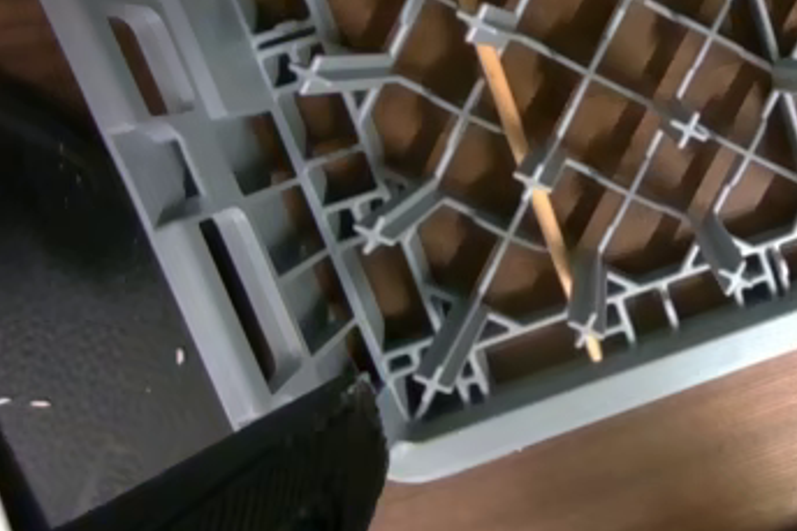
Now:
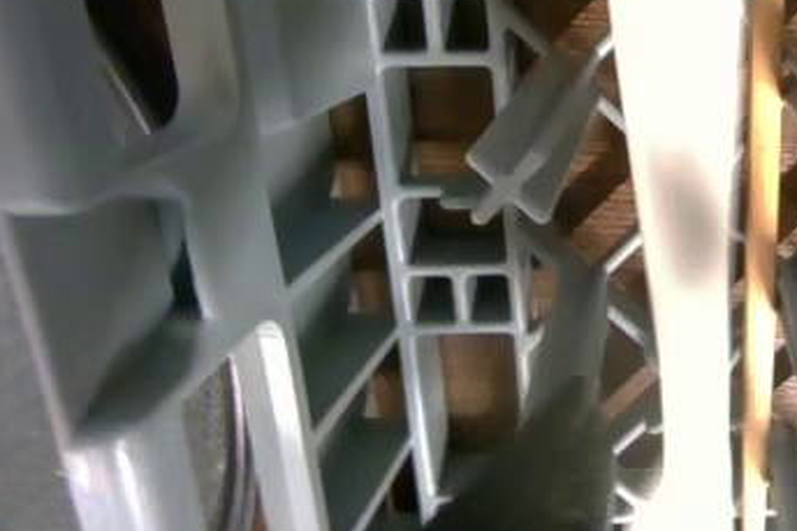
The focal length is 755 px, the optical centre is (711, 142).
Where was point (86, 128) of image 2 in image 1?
[134, 98]
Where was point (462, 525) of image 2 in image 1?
on the gripper
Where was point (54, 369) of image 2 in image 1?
[142, 200]
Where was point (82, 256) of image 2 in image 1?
[142, 156]
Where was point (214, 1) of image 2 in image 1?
[175, 57]
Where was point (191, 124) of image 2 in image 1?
[177, 112]
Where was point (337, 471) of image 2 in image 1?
[309, 331]
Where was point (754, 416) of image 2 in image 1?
[550, 236]
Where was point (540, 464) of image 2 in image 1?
on the gripper
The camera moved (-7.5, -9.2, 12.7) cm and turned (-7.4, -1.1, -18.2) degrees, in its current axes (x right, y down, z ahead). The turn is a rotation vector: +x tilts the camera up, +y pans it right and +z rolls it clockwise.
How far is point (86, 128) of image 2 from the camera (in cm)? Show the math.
Same point in image 1: (134, 98)
Lens distortion: too large to triangulate
Depth ≈ 9.1 cm
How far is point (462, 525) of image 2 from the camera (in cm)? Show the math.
Same point in image 1: it moves with the camera, so can't triangulate
Depth ≈ 5.8 cm
